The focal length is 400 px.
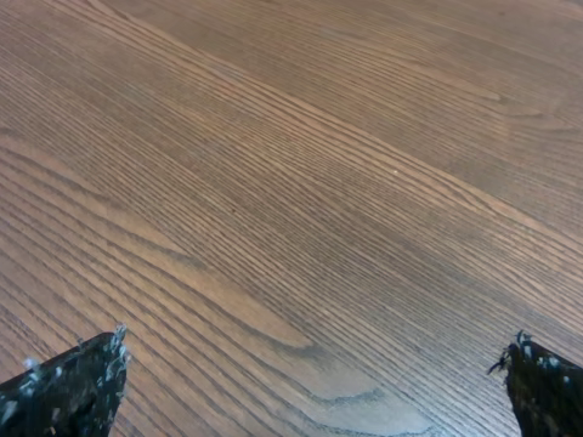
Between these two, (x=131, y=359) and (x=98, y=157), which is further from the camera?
(x=98, y=157)

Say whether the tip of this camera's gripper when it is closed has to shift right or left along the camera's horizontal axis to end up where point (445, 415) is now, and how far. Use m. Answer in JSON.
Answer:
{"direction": "right", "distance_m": 0.069}

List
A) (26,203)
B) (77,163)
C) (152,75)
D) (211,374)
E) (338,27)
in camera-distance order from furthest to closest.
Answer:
(338,27), (152,75), (77,163), (26,203), (211,374)

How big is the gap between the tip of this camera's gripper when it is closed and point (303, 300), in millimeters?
131

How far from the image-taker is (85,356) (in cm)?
8.4

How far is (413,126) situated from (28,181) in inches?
11.07

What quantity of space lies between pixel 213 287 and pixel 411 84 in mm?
252

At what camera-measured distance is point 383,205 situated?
0.872 ft

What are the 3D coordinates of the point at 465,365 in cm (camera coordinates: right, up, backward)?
(9.3, -7.9, -20.2)

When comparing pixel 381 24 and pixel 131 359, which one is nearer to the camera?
pixel 131 359

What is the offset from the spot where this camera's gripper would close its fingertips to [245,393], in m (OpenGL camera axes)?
(-0.028, -0.052, -0.100)

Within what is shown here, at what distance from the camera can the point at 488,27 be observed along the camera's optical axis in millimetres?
418

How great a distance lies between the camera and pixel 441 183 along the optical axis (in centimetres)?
27.8

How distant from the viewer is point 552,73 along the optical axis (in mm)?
368

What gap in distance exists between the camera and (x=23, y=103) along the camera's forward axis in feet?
1.06

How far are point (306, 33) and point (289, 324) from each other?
30.4 cm

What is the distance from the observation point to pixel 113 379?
95 millimetres

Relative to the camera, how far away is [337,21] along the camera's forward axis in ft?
1.36

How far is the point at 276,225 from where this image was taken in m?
0.26

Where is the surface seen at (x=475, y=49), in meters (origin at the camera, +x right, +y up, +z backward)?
(0.189, 0.174, -0.389)

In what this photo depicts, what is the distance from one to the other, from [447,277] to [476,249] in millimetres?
31

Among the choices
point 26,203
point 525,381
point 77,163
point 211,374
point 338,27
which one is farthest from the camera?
point 338,27

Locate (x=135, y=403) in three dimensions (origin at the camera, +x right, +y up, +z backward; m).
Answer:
(-0.074, -0.088, -0.193)

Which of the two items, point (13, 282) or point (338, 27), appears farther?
point (338, 27)

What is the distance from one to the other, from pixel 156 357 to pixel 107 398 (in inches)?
4.76

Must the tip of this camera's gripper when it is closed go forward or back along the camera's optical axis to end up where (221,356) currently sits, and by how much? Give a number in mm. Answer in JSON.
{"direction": "forward", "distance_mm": 111}

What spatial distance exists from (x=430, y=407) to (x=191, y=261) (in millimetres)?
153
